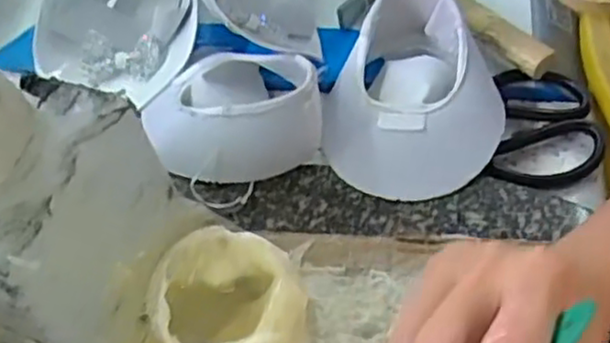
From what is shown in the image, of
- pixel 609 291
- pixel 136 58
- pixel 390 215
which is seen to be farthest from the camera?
pixel 136 58

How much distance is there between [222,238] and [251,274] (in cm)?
2.4

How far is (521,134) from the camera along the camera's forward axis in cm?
48.0

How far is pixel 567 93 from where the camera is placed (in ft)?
1.623

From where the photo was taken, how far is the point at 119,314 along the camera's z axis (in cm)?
34.7

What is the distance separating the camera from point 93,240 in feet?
1.095

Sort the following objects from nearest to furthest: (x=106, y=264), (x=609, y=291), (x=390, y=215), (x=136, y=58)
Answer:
(x=609, y=291) < (x=106, y=264) < (x=390, y=215) < (x=136, y=58)

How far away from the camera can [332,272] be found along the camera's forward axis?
0.403m

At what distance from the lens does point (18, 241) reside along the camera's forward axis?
0.293m

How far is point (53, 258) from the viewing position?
0.309m

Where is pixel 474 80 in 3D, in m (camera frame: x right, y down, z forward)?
(0.116, -0.062, 0.469)

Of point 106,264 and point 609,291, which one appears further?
point 106,264

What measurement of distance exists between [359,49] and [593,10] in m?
0.200

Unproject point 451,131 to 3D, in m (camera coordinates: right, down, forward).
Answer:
(0.097, -0.026, 0.454)

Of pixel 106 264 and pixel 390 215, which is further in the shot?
pixel 390 215

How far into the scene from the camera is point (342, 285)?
0.396m

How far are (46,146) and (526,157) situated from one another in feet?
0.995

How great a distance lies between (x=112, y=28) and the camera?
562 mm

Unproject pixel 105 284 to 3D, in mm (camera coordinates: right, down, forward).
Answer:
(-91, 53, 341)

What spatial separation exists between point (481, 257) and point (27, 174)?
0.639 ft

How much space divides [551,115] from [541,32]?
0.337ft

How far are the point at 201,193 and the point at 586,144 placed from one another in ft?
0.860
